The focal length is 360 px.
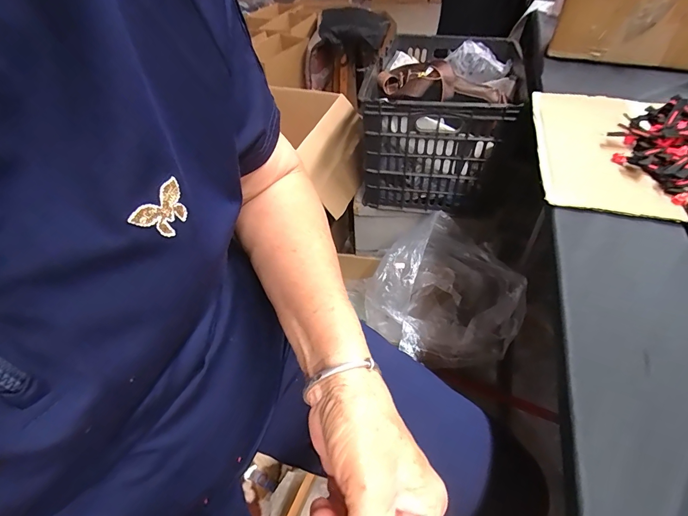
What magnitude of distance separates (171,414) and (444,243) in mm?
723

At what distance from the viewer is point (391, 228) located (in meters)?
0.963

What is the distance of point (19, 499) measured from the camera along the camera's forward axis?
0.527ft

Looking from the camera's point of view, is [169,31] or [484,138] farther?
[484,138]

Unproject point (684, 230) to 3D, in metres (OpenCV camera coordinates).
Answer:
(0.357, -0.029, 0.372)

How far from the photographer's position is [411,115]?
2.404ft

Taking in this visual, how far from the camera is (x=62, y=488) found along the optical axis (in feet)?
0.589

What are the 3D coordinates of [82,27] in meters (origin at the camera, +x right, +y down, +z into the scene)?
(-0.107, -0.094, 0.147)

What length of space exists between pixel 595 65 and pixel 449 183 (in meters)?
0.338

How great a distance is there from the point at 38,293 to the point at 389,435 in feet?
0.575

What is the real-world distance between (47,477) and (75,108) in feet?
0.548

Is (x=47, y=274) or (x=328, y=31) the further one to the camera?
(x=328, y=31)

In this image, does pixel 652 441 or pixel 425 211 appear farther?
pixel 425 211

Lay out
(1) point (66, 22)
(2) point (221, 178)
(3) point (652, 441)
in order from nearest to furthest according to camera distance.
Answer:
(1) point (66, 22) < (2) point (221, 178) < (3) point (652, 441)

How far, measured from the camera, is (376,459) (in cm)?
17.5

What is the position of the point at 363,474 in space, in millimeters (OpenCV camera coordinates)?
(9, 102, 169)

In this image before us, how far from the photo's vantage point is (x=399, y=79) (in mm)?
805

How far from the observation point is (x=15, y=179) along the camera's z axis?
0.142 meters

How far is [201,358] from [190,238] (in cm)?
10.6

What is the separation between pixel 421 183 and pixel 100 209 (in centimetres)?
75.8

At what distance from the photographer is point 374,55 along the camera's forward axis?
1.552 m

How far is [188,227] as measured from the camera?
18.8 centimetres

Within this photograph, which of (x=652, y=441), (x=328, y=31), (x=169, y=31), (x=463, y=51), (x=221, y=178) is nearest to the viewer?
(x=169, y=31)
